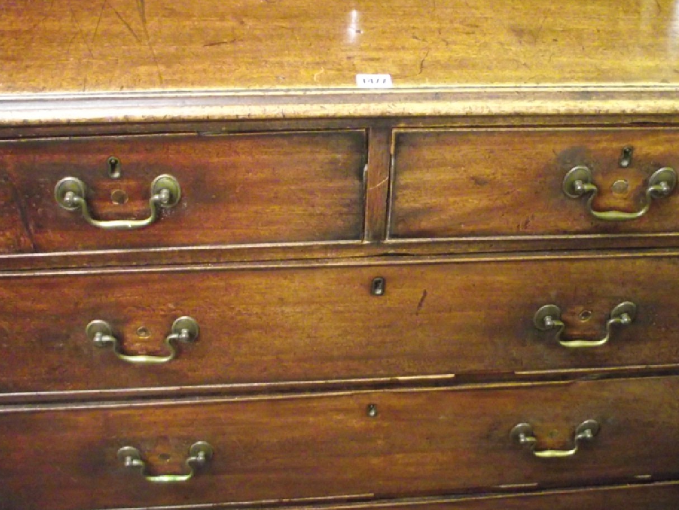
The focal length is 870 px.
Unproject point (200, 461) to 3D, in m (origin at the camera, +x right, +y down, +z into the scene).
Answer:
(-0.18, 0.26, 1.10)

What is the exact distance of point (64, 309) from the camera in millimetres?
956

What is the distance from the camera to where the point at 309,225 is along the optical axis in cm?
91

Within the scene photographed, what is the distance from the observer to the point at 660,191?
908mm

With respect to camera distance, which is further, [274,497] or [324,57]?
[274,497]

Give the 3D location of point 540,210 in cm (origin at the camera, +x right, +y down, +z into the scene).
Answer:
(21, -5, 93)

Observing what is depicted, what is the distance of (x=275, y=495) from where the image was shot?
46.1 inches

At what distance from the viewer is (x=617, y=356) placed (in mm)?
1073

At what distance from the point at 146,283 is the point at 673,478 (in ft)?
2.59

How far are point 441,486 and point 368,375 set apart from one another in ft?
0.80

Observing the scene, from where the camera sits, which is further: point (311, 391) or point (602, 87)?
point (311, 391)

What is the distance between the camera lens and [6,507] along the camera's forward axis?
1135 mm

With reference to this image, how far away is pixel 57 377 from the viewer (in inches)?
40.0

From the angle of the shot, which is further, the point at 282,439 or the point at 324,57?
the point at 282,439

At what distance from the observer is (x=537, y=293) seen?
3.28ft

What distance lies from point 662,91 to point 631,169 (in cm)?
9

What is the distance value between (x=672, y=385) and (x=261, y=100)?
654 mm

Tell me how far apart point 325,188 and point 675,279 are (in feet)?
1.41

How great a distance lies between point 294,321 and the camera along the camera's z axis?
993 millimetres

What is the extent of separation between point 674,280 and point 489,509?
44 cm

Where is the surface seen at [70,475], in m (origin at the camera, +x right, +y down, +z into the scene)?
(-0.34, 0.28, 1.11)
